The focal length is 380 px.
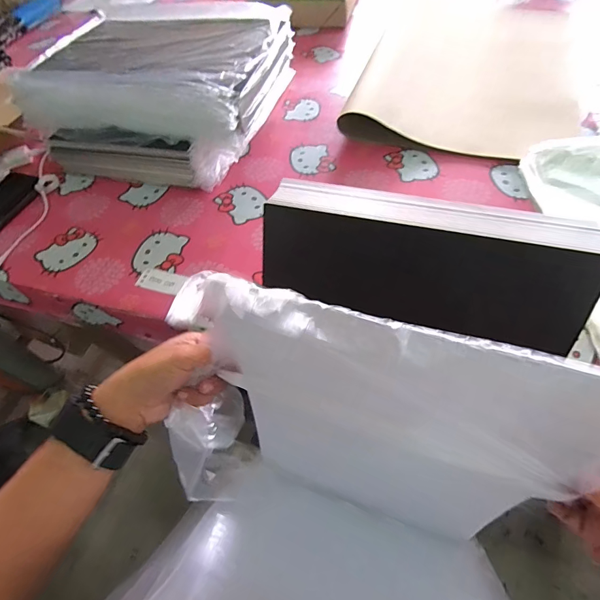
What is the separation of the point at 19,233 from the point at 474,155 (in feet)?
2.383

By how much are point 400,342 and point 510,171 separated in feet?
1.665

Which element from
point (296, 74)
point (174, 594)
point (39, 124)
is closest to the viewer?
point (174, 594)

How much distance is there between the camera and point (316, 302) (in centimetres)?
20.6

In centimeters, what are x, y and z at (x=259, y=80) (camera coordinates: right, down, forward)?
(-6.3, -33.7, 55.0)

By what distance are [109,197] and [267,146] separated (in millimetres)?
280

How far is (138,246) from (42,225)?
183 mm

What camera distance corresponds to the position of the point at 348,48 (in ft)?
2.724

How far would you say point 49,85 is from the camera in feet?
1.801

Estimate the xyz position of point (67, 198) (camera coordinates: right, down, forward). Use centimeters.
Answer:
(-38.6, -17.0, 60.4)

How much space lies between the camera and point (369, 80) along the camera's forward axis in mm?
662

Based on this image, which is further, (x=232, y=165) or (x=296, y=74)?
(x=296, y=74)

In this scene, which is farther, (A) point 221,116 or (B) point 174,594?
(A) point 221,116

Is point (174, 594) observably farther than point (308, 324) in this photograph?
Yes

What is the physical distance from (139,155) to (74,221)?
145 millimetres

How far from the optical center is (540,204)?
0.522 metres

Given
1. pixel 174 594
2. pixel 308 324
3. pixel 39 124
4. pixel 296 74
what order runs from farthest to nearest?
pixel 296 74 → pixel 39 124 → pixel 174 594 → pixel 308 324

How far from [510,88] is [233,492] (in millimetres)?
792

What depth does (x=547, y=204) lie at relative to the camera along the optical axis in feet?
1.697

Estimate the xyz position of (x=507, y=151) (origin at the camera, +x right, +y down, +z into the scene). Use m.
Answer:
(0.330, -0.239, 0.592)

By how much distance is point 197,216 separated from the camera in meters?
0.562

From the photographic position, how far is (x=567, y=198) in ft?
1.693

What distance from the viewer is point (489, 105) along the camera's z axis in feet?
2.119
